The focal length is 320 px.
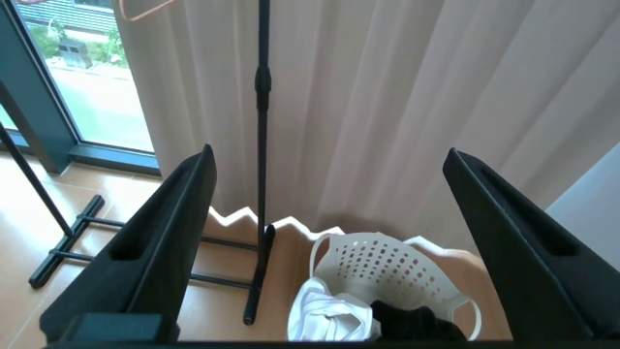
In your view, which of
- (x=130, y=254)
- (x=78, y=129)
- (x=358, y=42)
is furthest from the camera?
(x=78, y=129)

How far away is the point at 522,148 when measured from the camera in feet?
3.08

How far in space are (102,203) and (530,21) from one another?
1.62 metres

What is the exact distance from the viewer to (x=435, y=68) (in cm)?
80.4

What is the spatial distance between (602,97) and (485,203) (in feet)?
3.14

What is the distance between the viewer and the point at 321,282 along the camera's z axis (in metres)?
0.83

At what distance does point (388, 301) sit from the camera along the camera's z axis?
1.21 metres

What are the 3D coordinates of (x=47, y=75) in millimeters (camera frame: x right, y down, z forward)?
(-1074, -408, 1290)

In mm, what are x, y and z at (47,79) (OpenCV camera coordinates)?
(-1080, -394, 1296)

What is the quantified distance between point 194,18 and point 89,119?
0.97 metres

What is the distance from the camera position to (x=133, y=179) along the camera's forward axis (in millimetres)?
1492

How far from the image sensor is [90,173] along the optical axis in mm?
1482

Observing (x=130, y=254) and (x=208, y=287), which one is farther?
(x=208, y=287)

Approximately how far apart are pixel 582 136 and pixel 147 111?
1295 millimetres

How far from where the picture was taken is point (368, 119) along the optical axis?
0.95 m

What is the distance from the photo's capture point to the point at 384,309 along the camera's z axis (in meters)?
1.16

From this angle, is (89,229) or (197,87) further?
(89,229)

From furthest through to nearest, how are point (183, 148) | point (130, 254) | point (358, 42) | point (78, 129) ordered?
point (78, 129), point (183, 148), point (358, 42), point (130, 254)

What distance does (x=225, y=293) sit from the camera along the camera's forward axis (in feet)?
3.81

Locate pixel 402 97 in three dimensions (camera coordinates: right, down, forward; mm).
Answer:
(264, -212, 874)

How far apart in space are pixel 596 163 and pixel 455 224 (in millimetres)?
480

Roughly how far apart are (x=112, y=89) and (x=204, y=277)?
87.2 centimetres
